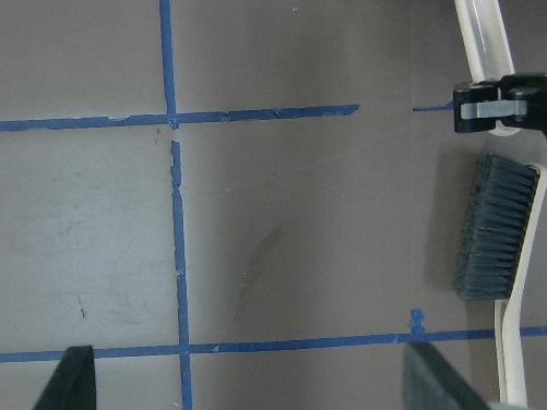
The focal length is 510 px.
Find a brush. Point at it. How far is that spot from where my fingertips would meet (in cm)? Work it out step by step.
Where the fingertips would meet: pixel (245, 357), depth ≈ 16.0 cm
Brush: pixel (502, 215), depth ≈ 50.0 cm
Ahead = object depth − fingertip depth = 50.0 − 16.0 = 34.0 cm
Right of the fingertips ≈ 28.1 cm
Down from the fingertips ≈ -1.9 cm
Distance = √(ahead² + right² + down²) = √(34.0² + 28.1² + (-1.9)²) = 44.1 cm
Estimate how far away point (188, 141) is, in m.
0.501
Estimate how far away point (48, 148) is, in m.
0.501
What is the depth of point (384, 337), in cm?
52.5
